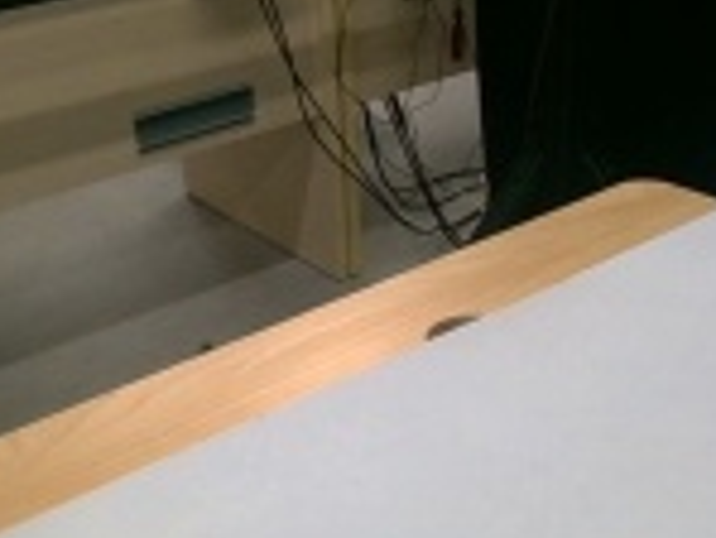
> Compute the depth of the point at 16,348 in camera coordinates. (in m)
1.75 meters
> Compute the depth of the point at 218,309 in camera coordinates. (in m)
1.83 meters
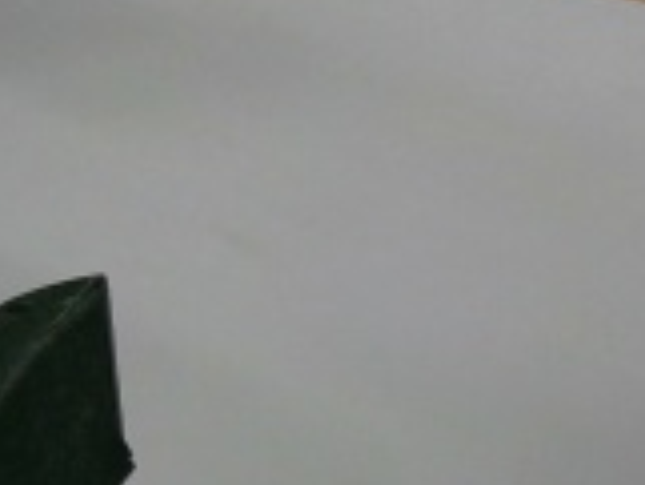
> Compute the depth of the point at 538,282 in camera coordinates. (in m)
0.22 meters
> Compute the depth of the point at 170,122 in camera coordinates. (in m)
0.28 meters
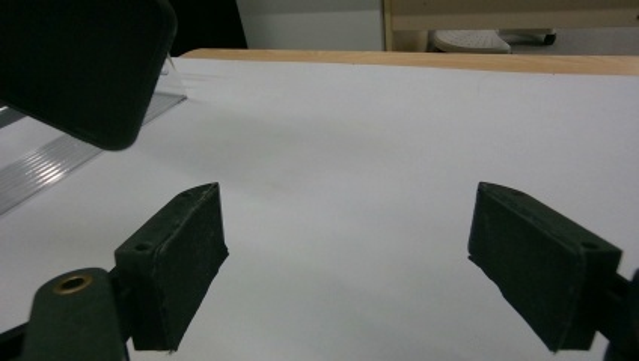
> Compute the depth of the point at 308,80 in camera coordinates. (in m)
0.38 meters
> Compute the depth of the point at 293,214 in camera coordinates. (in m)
0.22 meters
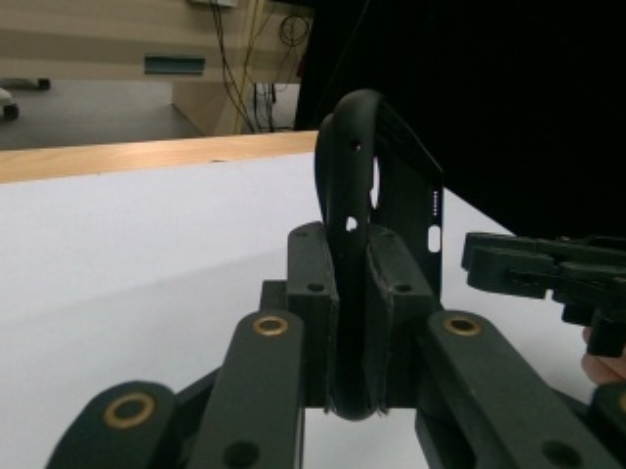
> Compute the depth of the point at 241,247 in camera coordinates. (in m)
0.36 meters
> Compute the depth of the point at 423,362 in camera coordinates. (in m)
0.08 meters
